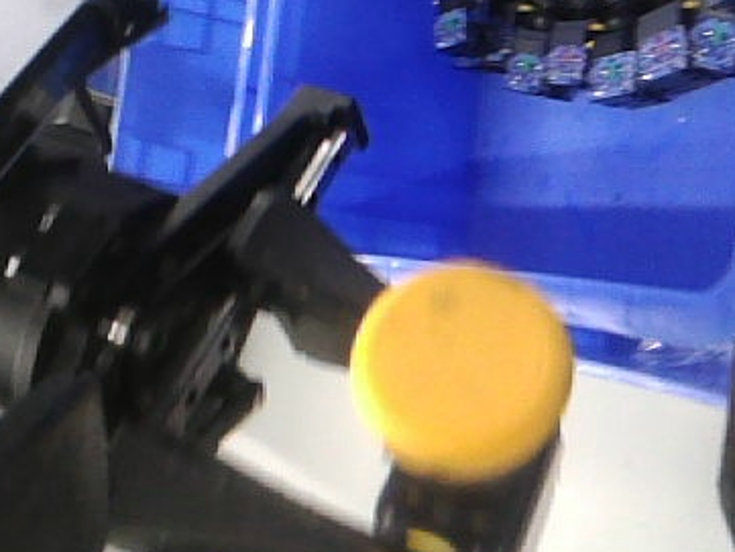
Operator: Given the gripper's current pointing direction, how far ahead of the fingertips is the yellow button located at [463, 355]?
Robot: Looks like 2.0 inches.
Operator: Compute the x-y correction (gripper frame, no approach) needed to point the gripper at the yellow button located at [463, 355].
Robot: You'd move 0.3 inches right and 0.8 inches down.
